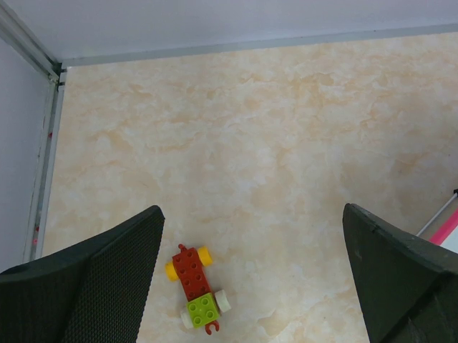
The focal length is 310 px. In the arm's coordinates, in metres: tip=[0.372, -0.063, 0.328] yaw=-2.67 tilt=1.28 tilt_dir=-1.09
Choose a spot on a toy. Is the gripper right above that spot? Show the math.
Toy: at (206, 305)
Going straight down, the gripper lands at: (257, 273)
Error right in the picture: about -0.061 m
Error up in the picture: about -0.042 m
Picture right, in the arm's axes = (cos(yaw), sin(yaw)) = (cos(-2.67), sin(-2.67)) = (-0.891, -0.454)
Picture up, in the arm's axes = (-sin(yaw), cos(yaw)) = (0.454, -0.891)
Move = error right * picture right + error up * picture up = -0.061 * (-0.891, -0.454) + (-0.042) * (0.454, -0.891) = (0.035, 0.065) m
New position = tip + move = (0.372, -0.063) + (0.035, 0.065) = (0.407, 0.002) m
Distance to move = sqrt(0.035^2 + 0.065^2) = 0.074 m
Lined up (within 0.02 m)? 0.074 >= 0.02, so no
